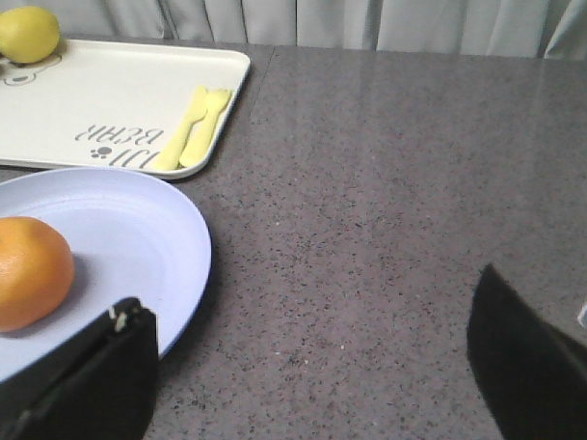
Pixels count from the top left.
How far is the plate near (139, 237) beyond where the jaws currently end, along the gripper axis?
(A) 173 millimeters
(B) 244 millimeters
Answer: B
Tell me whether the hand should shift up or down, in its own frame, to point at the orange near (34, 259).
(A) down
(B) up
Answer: A
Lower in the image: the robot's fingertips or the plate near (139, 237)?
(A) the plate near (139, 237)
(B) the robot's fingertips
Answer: B
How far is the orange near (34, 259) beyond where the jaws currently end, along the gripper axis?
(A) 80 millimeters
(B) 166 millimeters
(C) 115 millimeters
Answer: B
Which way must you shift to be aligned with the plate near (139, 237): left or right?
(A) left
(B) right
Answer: A
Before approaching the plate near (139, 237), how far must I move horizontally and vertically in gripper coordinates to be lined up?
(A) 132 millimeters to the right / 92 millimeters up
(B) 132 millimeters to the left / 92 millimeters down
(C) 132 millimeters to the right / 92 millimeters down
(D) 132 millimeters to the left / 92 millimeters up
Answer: B
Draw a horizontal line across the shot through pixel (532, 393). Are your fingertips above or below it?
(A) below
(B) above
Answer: B
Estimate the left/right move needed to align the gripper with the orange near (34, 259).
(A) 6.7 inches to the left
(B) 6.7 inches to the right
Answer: A
